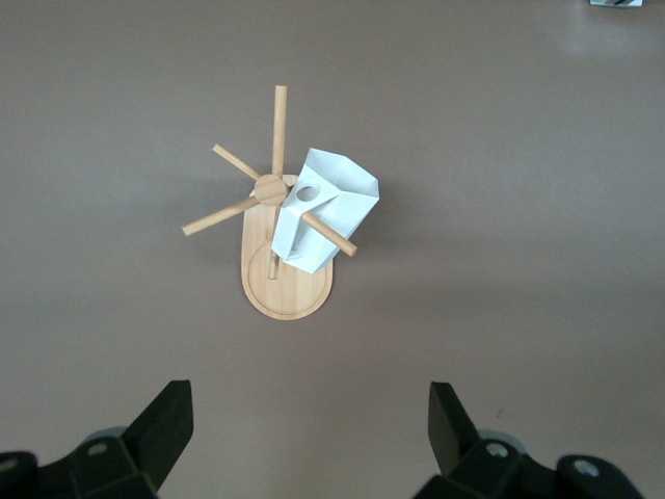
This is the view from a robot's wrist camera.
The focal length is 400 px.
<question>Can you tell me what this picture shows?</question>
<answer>Seen from above, a wooden stand with several pegs has a pale, faceted cup-like object hanging on it, with two dark gripper fingers at the bottom of the view.</answer>
<question>How far from the rack at [288, 295] is the cup at [330, 206]? Write numbers in words.</question>
<answer>two hundred eighty-six millimetres</answer>
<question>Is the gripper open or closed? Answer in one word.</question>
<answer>Open</answer>
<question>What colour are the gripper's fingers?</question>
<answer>The gripper's fingers are black.</answer>
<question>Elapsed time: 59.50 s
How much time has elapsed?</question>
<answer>59.50 seconds</answer>
